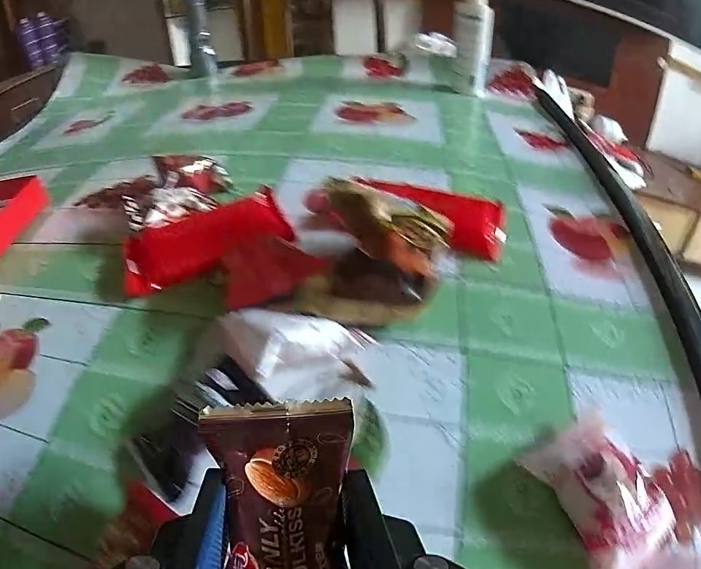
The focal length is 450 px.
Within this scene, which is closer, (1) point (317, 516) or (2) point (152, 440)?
(1) point (317, 516)

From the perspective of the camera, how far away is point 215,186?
1.102 feet

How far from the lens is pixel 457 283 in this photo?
0.264 meters

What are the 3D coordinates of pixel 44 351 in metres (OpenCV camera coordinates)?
(-0.174, 0.032, 0.214)

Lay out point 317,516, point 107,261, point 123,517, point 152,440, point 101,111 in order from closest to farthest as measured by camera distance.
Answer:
point 317,516 → point 123,517 → point 152,440 → point 107,261 → point 101,111

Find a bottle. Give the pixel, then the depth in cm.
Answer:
(475, 40), 51.7 cm

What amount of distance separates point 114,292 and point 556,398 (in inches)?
10.19

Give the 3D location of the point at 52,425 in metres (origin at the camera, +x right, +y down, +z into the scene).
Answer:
(-0.146, 0.065, 0.179)

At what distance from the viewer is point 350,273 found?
0.712 feet

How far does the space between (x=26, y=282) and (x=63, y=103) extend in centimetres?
52.4

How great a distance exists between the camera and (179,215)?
11.43 inches

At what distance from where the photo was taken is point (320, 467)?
0.105m

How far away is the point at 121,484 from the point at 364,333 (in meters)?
0.135

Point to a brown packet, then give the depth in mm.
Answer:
(283,498), 99 mm

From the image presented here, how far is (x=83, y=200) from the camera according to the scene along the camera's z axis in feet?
1.131

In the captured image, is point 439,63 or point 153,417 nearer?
point 153,417

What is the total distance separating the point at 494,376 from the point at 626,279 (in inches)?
6.08

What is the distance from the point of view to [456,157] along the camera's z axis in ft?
1.321

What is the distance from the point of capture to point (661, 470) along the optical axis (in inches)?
6.75
